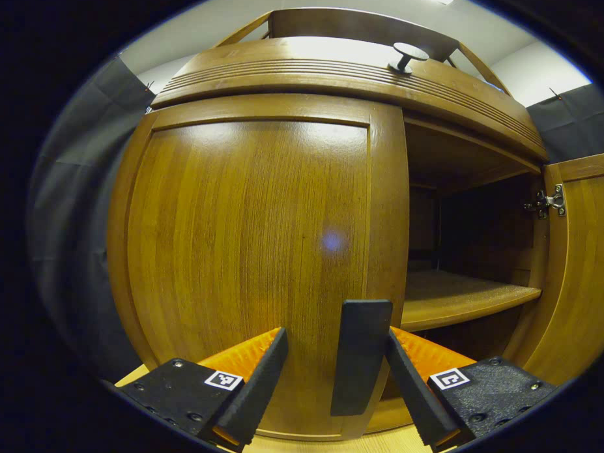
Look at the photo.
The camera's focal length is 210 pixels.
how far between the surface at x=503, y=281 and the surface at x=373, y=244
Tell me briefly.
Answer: Measured point to point, the surface at x=503, y=281 and the surface at x=373, y=244 are 30.2 centimetres apart.
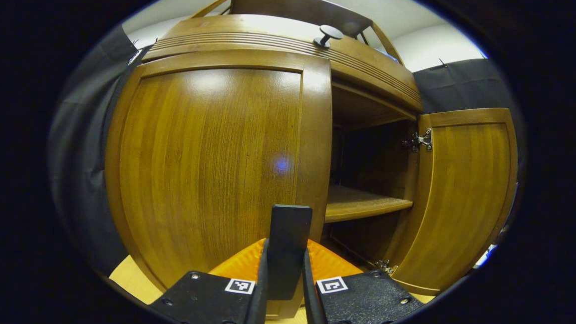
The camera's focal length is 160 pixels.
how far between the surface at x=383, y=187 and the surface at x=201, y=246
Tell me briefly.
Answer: Measured point to point, the surface at x=383, y=187 and the surface at x=201, y=246 are 39.3 centimetres apart.
